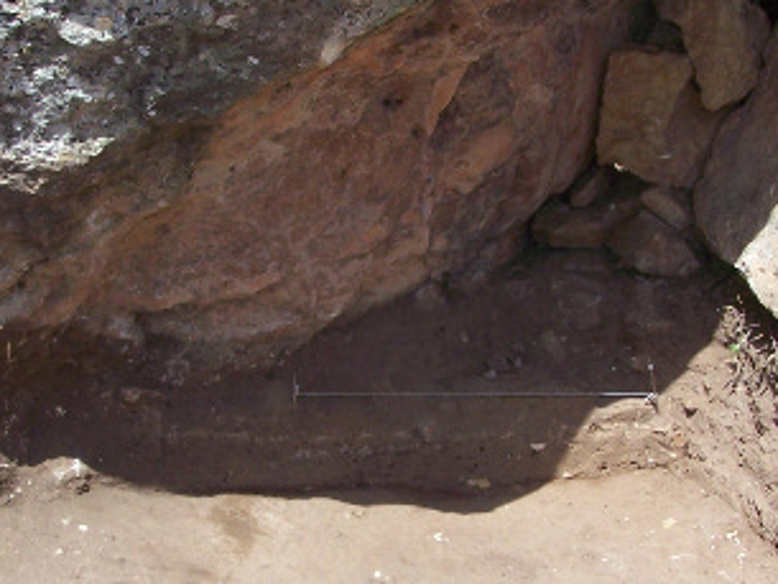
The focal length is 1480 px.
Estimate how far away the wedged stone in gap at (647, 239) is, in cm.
366.2
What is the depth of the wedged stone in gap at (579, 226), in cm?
375.8
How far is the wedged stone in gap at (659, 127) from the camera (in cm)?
361.5
